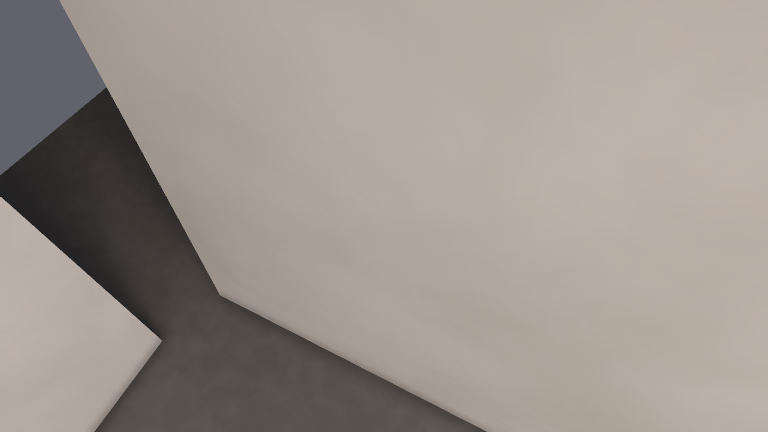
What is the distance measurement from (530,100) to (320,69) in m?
0.16

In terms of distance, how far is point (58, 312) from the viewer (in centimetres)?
68.1

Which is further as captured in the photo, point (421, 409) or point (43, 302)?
point (421, 409)

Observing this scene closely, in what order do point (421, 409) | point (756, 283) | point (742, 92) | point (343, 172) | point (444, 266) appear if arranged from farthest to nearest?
point (421, 409)
point (444, 266)
point (343, 172)
point (756, 283)
point (742, 92)

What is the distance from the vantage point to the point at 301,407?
994 mm

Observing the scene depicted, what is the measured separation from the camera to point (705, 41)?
22.2cm

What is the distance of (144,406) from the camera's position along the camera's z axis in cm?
96.0

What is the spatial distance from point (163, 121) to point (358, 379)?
73.5cm

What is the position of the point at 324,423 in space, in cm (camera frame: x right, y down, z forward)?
(-13.1, 45.5, 98.3)

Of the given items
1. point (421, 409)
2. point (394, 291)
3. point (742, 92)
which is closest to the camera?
point (742, 92)

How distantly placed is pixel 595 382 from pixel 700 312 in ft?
0.77

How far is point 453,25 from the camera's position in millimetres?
273

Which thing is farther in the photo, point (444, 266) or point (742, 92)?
point (444, 266)

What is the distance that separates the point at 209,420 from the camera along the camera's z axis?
0.96m

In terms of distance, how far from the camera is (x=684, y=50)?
0.23 m

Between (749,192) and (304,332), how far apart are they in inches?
35.44

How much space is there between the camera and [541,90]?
282mm

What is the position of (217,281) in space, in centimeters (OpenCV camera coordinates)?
(-37.4, 14.7, 100.8)

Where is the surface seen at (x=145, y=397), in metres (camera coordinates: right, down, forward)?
(-0.515, 0.392, 0.969)

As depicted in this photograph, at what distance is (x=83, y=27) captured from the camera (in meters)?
0.45

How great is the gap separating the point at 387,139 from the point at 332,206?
0.15 m

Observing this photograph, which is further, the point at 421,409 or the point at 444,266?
the point at 421,409

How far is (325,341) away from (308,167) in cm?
63.5
